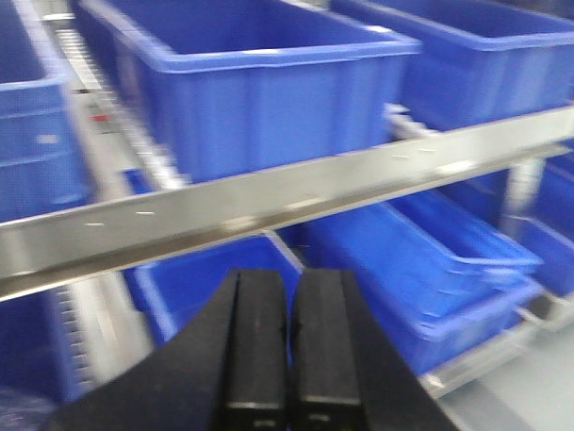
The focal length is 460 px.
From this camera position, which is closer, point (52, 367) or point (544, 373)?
point (52, 367)

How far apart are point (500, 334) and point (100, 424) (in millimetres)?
1288

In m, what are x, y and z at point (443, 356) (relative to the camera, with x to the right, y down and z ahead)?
(0.351, 0.315, 1.078)

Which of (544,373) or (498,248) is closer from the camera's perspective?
(498,248)

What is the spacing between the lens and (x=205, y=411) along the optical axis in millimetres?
68

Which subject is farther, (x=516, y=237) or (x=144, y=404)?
(x=516, y=237)

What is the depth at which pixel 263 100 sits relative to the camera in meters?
0.565

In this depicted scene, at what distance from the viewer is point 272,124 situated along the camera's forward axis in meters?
0.591

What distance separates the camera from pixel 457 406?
4.119 ft

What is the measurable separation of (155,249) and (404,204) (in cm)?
91.3

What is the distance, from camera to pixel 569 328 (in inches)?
59.68

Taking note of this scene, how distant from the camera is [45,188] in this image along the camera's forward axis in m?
0.511

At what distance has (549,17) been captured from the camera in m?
0.922

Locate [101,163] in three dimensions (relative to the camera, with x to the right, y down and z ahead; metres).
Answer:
(-0.227, -0.064, 0.565)

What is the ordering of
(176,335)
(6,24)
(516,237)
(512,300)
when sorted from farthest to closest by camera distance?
(516,237) > (512,300) > (6,24) > (176,335)

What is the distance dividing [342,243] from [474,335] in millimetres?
362

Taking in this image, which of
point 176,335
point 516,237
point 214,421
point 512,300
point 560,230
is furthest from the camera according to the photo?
point 560,230

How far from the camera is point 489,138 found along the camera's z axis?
0.798 meters

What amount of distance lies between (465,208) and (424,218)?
13.6 cm

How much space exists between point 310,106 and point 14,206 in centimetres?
36.8

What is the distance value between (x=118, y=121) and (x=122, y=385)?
0.719 metres

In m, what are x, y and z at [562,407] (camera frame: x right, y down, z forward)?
(0.703, 0.492, 1.238)

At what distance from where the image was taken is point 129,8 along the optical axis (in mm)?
821
